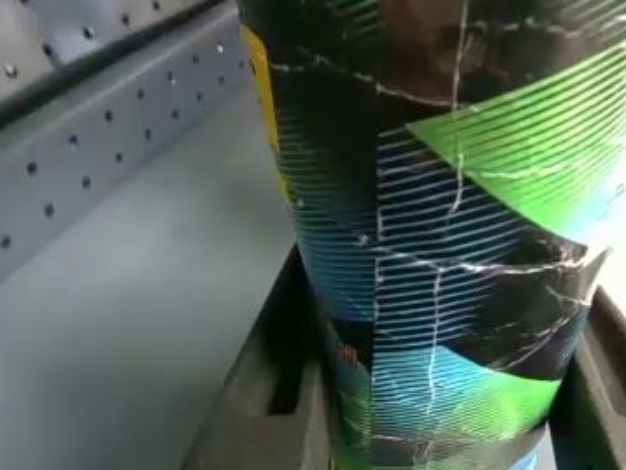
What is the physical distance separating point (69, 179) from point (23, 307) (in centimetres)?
7.5

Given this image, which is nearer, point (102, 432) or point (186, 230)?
point (102, 432)

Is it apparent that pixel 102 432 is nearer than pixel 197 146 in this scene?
Yes

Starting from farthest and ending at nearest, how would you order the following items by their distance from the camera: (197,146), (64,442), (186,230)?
1. (197,146)
2. (186,230)
3. (64,442)

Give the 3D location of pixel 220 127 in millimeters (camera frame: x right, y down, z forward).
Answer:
(-61, -72, 406)

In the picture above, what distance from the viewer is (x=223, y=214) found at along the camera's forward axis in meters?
0.326

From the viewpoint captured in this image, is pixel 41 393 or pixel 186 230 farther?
pixel 186 230

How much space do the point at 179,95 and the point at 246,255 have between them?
139 millimetres

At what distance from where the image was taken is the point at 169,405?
231 mm

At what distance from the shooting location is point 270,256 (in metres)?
0.296

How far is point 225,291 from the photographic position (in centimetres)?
27.8

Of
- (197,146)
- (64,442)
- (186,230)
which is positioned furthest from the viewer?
(197,146)

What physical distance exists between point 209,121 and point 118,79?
81mm

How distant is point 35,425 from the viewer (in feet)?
0.751

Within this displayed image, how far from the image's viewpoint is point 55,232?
31.7 centimetres

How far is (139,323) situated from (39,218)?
0.286 ft

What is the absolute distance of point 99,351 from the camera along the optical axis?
0.836 ft

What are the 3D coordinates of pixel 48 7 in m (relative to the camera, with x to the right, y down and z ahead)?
(-0.125, -0.109, 0.301)

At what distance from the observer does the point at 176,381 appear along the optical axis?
0.239 m

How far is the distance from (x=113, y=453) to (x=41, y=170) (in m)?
0.155

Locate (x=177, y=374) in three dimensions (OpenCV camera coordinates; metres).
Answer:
(-0.054, 0.057, 0.242)

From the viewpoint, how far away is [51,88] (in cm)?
31.1
